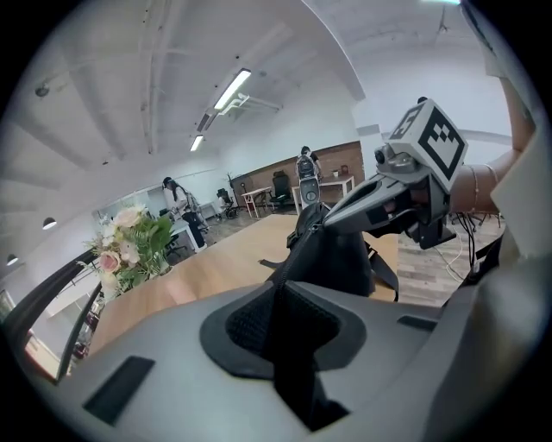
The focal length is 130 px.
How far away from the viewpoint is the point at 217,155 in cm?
493.5

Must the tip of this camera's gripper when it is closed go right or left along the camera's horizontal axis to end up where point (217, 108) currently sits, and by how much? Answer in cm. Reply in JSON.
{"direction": "left", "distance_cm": 127.1}

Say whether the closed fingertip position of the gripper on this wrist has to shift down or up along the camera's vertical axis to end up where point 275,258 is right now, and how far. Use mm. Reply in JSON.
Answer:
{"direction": "down", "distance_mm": 86}

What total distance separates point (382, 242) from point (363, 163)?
2.53m

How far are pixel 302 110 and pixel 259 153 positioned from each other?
5.728ft

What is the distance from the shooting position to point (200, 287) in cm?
37.2

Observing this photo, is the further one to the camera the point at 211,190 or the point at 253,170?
the point at 211,190

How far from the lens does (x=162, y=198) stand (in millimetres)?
4196

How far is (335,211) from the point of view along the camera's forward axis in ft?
0.53

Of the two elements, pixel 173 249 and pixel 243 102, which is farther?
pixel 173 249

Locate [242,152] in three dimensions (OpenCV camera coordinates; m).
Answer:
(-1.144, -2.286, 4.084)

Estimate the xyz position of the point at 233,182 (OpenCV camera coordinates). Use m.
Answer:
(-1.728, -1.476, 4.983)

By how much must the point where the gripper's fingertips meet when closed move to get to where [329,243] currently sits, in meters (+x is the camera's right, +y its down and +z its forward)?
(0.059, -0.024, 0.045)

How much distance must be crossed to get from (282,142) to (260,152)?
85.4 cm

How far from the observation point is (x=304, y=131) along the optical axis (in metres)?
2.68

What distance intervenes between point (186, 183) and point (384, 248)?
588.3 cm

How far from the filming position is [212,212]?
16.855 feet

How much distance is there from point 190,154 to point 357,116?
561.2 centimetres

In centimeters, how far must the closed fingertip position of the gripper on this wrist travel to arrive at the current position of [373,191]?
13.6

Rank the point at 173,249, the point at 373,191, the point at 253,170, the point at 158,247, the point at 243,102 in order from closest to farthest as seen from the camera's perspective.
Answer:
the point at 373,191, the point at 158,247, the point at 243,102, the point at 173,249, the point at 253,170

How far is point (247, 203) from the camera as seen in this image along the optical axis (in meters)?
3.89

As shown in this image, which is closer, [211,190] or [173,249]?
[173,249]

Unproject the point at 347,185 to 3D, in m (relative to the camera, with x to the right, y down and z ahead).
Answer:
(1.563, -0.755, 2.623)

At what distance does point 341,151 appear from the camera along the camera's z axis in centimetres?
241.5

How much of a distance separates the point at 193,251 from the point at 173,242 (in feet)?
2.47

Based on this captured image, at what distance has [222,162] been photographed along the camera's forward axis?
16.492 feet

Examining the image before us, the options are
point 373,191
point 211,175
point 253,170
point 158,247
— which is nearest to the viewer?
point 373,191
